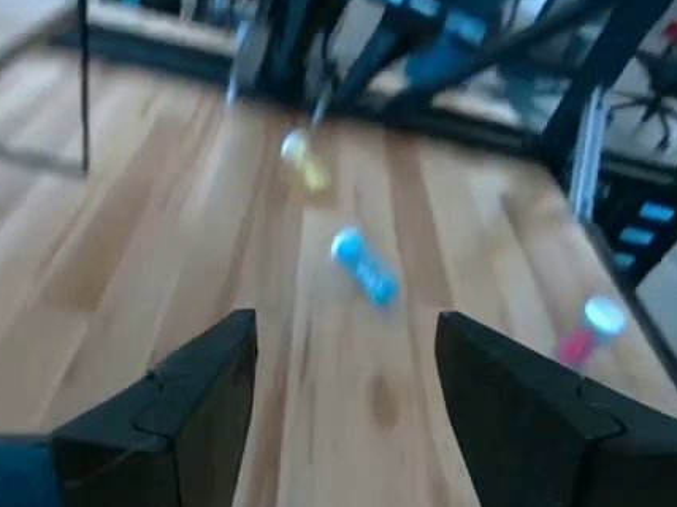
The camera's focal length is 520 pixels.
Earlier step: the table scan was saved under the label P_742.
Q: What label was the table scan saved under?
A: P_742
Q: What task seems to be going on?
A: picking up small containers
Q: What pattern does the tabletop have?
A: wood grain planks
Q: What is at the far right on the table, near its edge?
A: a pink container with a pale blue cap
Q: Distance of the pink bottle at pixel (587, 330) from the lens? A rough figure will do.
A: ~0.38 m
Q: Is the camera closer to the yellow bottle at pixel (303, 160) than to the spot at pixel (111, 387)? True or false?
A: false
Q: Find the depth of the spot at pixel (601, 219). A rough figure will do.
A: ~0.73 m
